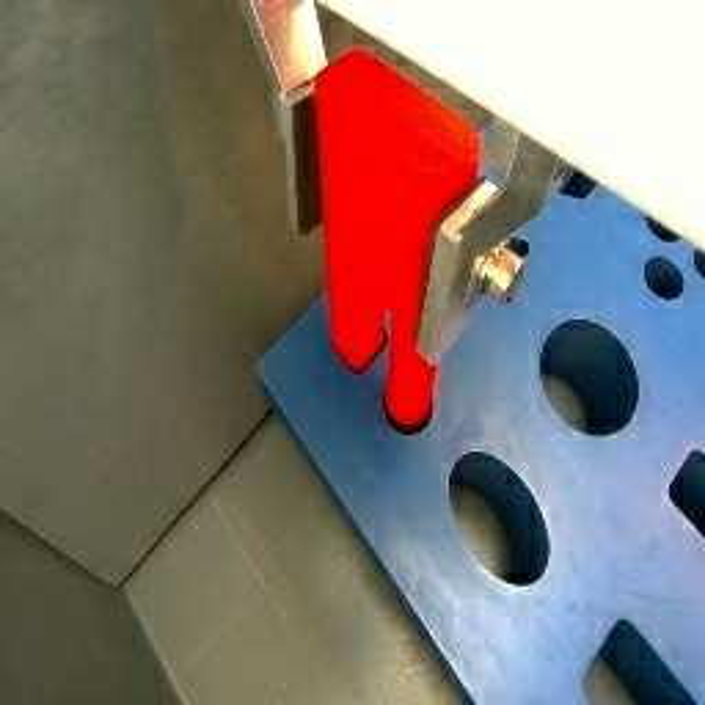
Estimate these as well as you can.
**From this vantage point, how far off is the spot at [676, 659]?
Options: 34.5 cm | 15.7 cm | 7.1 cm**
15.7 cm

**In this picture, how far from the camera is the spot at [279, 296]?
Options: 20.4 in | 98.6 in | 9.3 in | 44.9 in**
9.3 in

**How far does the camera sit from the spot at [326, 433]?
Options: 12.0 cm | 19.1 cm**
19.1 cm

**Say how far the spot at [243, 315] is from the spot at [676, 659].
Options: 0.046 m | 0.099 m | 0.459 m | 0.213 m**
0.213 m

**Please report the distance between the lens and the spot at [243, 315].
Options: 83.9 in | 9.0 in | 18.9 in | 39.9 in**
9.0 in

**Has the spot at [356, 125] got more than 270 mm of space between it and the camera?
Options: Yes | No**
No

